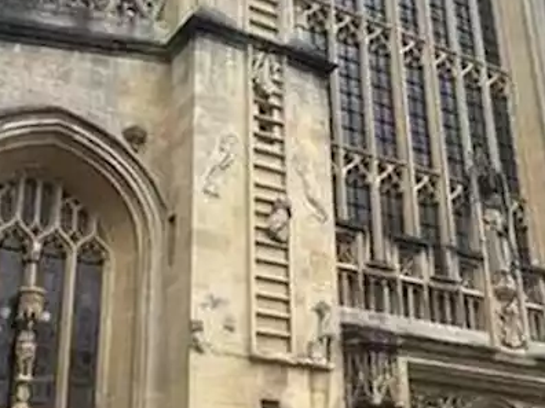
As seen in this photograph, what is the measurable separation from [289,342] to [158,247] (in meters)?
2.01

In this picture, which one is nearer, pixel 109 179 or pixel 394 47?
pixel 109 179

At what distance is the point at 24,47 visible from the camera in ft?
38.0

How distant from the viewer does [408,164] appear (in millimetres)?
15658

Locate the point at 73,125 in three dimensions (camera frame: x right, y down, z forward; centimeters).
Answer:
(-251, -100, 1140)

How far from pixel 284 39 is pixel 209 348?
473 cm

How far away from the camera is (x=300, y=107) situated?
12.6 m

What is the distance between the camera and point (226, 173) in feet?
37.5

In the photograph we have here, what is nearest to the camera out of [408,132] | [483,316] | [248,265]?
[248,265]

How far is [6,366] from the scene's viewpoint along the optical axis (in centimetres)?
1073

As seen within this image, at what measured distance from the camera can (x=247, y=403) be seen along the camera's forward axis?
1042 cm

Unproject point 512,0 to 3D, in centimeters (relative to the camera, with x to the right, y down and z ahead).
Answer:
(509, -433, 1906)

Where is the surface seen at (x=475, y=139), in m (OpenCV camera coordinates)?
(3.85, -1.25, 17.25)

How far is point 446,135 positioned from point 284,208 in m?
6.21

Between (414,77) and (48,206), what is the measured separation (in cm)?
792

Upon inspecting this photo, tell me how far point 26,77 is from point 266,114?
3.16m

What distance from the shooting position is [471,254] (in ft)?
45.7

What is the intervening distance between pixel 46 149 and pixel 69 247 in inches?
50.8

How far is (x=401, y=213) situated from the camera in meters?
15.3

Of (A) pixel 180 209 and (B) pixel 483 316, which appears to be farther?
(B) pixel 483 316

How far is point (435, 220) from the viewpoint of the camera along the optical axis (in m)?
15.6

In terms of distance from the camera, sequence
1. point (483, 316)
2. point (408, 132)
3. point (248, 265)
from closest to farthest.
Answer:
point (248, 265)
point (483, 316)
point (408, 132)
